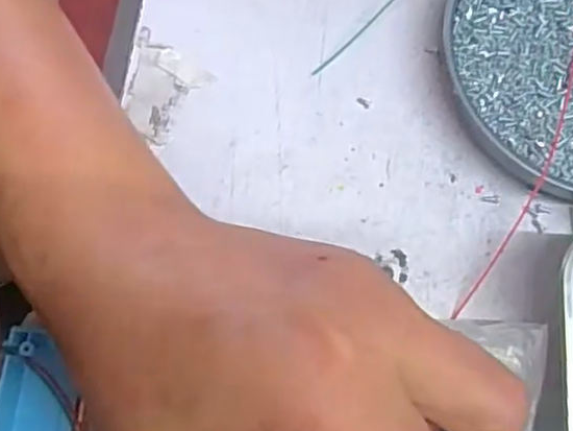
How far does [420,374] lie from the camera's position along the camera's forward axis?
0.169m

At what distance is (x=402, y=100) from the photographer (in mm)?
295

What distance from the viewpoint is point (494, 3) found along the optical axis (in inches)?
11.20

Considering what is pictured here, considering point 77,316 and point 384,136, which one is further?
point 384,136

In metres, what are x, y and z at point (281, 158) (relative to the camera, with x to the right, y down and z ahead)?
(-0.002, -0.025, 0.292)

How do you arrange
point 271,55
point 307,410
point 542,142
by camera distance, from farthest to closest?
point 271,55 → point 542,142 → point 307,410

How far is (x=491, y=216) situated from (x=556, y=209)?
0.092 ft

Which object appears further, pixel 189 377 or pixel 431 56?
pixel 431 56

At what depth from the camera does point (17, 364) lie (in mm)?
232

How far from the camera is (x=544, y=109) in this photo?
0.279 m

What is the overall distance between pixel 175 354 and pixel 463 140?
0.173 m

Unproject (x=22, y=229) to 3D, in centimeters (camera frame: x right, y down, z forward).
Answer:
(-7.1, 0.3, 19.2)

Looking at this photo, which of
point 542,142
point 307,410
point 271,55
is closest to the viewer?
point 307,410

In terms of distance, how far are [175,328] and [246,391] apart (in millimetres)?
24

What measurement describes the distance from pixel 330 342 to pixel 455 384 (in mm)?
38

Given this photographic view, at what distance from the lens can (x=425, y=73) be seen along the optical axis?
298 mm

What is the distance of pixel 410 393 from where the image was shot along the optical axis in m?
0.166

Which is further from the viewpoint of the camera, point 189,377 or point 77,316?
point 77,316

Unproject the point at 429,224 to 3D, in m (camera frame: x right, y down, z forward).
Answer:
(0.061, 0.004, 0.280)

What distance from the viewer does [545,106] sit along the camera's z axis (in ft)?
0.919

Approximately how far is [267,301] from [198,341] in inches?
0.74

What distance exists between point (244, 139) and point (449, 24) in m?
0.103

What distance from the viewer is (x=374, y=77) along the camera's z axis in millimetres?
297
